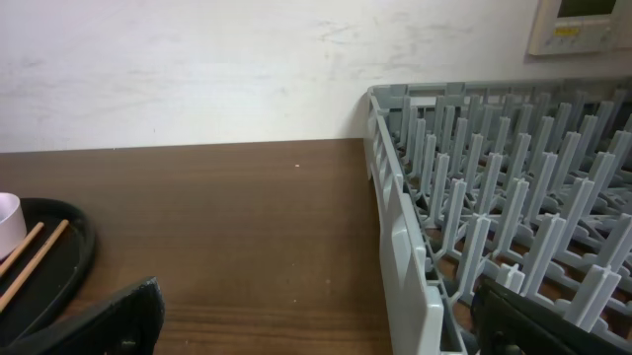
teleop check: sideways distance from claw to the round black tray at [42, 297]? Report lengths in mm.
Close to 266 mm to the left.

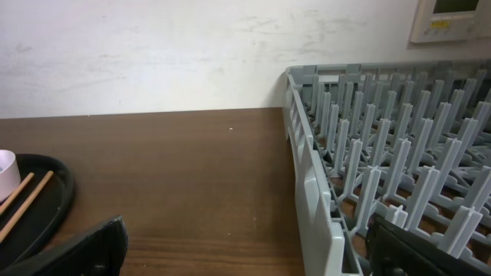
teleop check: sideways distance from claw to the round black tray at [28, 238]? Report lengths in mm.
Close to 265 mm to the left.

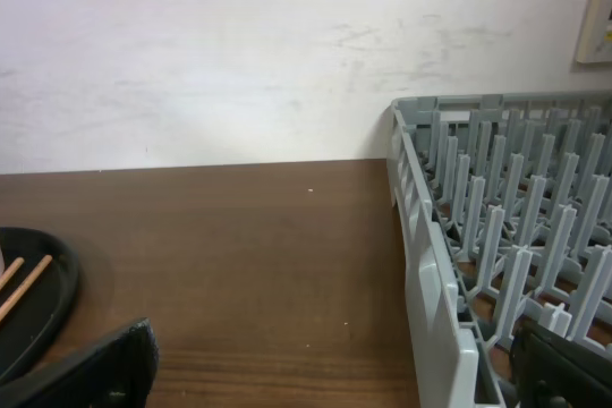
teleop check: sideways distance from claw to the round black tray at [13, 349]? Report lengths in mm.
Close to 265 mm to the left.

